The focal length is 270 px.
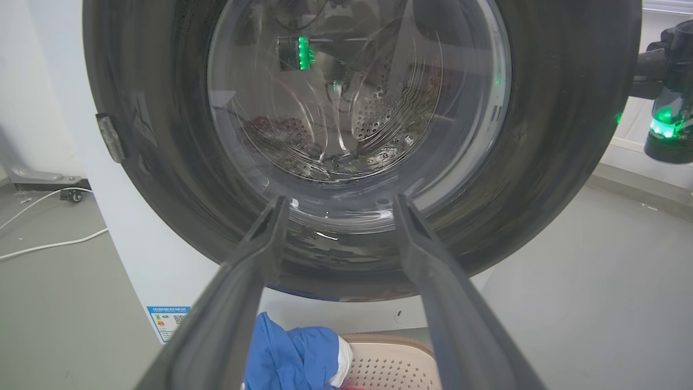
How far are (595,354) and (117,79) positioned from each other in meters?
0.990

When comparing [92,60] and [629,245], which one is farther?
[629,245]

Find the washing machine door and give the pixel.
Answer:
(541, 163)

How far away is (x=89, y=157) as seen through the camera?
0.292 m

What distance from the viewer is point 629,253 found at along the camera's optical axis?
901 millimetres

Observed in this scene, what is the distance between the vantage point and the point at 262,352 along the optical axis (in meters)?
0.361

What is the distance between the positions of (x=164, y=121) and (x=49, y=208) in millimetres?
990

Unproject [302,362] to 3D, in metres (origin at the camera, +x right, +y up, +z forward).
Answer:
(-0.059, -0.248, 0.375)

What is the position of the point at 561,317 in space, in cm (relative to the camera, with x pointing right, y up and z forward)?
(56.1, -33.3, 66.5)

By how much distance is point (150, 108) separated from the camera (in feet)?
0.836

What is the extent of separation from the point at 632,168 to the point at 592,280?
42.55 inches

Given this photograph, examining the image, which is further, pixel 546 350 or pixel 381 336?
pixel 546 350

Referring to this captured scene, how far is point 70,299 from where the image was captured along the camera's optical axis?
577 mm

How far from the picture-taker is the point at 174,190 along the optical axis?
0.969 feet

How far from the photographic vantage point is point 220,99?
30.1cm

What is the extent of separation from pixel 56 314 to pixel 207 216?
0.571 metres

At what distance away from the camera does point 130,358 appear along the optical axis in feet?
1.599

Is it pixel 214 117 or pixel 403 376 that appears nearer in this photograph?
pixel 214 117
